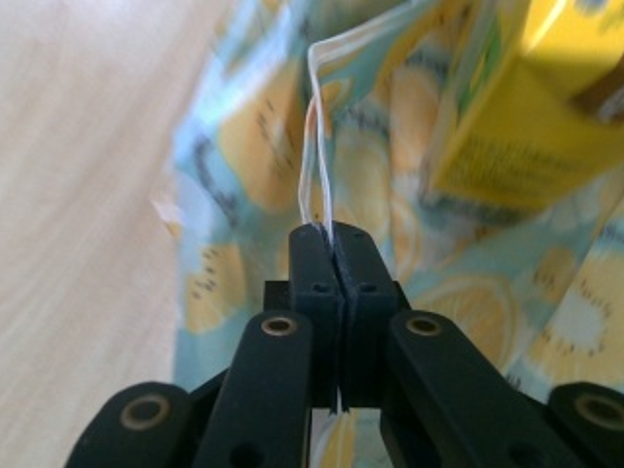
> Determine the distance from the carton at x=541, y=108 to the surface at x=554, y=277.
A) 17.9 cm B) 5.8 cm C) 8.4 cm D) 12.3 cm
C
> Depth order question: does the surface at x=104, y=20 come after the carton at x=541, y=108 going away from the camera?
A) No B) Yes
B
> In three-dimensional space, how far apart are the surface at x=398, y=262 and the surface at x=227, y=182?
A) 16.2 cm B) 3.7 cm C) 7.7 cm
C
